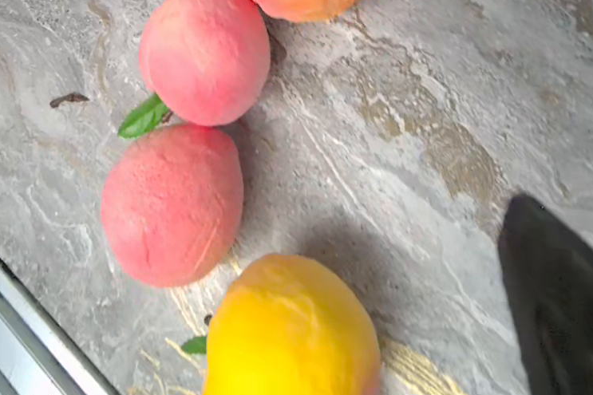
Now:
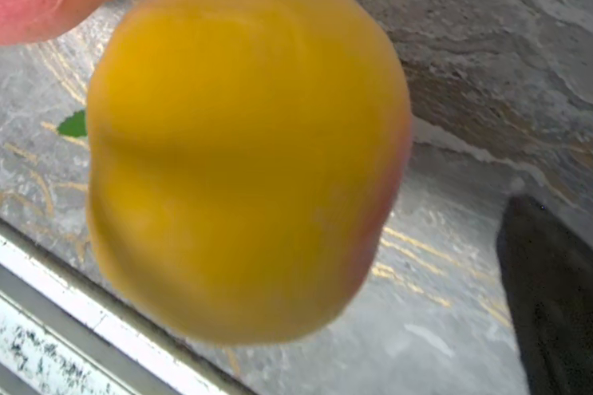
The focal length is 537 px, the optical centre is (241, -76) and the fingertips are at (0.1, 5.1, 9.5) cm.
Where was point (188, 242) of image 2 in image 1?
out of view
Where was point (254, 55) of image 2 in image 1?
[291, 330]
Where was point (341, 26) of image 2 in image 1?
[346, 321]
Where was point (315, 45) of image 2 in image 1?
[331, 333]
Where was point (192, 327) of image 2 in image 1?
out of view
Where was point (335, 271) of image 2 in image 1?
out of view
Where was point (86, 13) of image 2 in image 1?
[206, 273]
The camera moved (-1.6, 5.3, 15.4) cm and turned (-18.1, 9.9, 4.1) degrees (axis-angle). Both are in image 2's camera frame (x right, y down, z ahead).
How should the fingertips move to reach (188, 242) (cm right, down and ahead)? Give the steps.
Match in image 1: out of view, so can't triangulate
Depth by eye ≈ 9.9 cm
Right of the camera ≈ -1.0 cm
Down from the camera ≈ 5.5 cm
Offset = (right, down, depth) − fingertips = (-1.0, 5.5, 9.9) − (0.1, 5.1, 9.5) = (-1.1, 0.4, 0.4) cm
Between the fingers? yes
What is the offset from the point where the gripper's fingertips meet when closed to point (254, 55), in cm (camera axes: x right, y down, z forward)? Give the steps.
Match in image 1: (291, 330)
Lens distortion: small, but non-square pixels can throw off triangulation
Depth by eye ≈ 10.6 cm
Right of the camera ≈ 0.3 cm
Down from the camera ≈ 2.4 cm
Offset = (right, down, depth) − fingertips = (0.3, 2.4, 10.6) − (0.1, 5.1, 9.5) = (0.2, -2.7, 1.1) cm
Between the fingers? no
